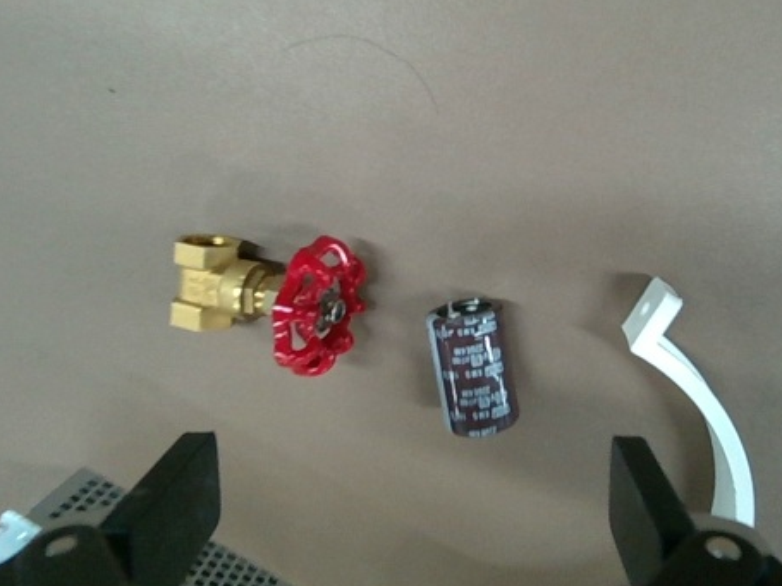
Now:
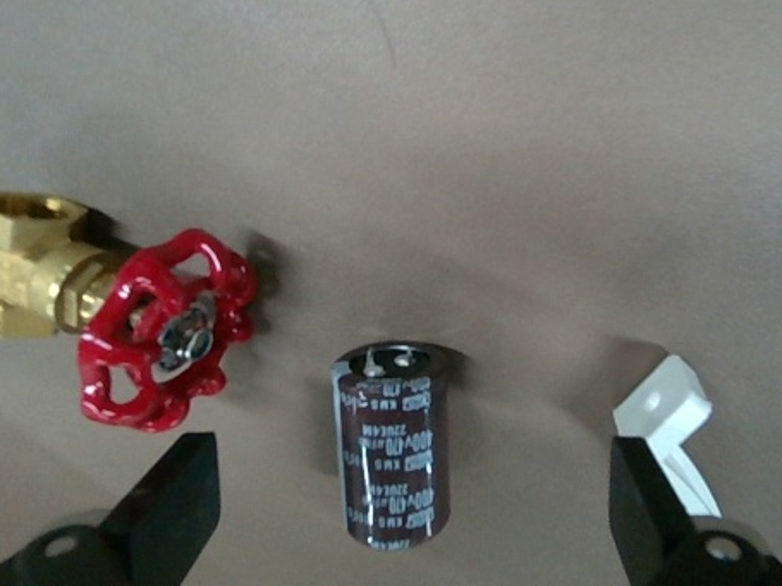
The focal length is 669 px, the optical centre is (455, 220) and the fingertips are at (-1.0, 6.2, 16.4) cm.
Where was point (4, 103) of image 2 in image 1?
[177, 176]
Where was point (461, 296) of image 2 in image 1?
[505, 260]
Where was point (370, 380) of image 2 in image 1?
[453, 319]
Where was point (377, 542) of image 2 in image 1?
[473, 431]
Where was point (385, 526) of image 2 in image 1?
[478, 419]
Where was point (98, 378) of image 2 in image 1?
[285, 333]
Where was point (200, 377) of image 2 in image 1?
[338, 336]
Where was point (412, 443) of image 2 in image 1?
[488, 357]
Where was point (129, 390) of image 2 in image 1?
[302, 343]
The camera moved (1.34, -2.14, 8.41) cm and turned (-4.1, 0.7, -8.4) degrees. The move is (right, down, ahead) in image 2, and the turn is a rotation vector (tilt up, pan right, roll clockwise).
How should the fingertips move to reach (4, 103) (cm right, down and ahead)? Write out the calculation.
Same point in image 1: (177, 176)
Lens distortion: small
Without the rotation = (177, 176) rotated by (4.1, -0.7, 8.4) degrees = (178, 86)
Parallax in x = 178 − 4 = 174 px
Pixels from centre = 178 − 455 = -277 px
Depth = (focal length × move right − pixels from centre × move ahead) / parallax = (669 × 1.34 − (-277) × 8.41) / 174 = (896.46 − (-2329.57)) / 174 = 3226.03 / 174 = 18.5 cm
Right of the camera ≈ -12.6 cm
Down from the camera ≈ -3.3 cm
Offset = (right, down, depth) − fingertips = (-12.6, -3.3, 18.5) − (-1.0, 6.2, 16.4) = (-11.6, -9.5, 2.1) cm
If I closed now, would that point be between the fingertips? no
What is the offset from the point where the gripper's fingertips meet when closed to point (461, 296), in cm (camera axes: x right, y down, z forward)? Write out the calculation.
Same point in image 1: (505, 260)
Lens distortion: small
Without the rotation = (505, 260) rotated by (4.1, -0.7, 8.4) degrees = (494, 218)
Parallax in y = 218 − 296 = -78 px
Pixels from centre = 218 − 220 = -2 px
Depth = (focal length × move down − pixels from centre × move ahead) / parallax = (669 × (-2.14) − (-2) × 8.41) / (-78) = (-1431.66 − (-16.82)) / (-78) = -1414.84 / (-78) = 18.1 cm
Right of the camera = (x − centre x) × depth / focal length = (461 − 455) × 18.1 / 669 = 0.2 cm
Down from the camera = (y − centre y) × depth / focal length = (296 − 220) × 18.1 / 669 = 2.1 cm
Offset = (right, down, depth) − fingertips = (0.2, 2.1, 18.1) − (-1.0, 6.2, 16.4) = (1.2, -4.1, 1.7) cm
If I closed now, would that point be between the fingertips? no
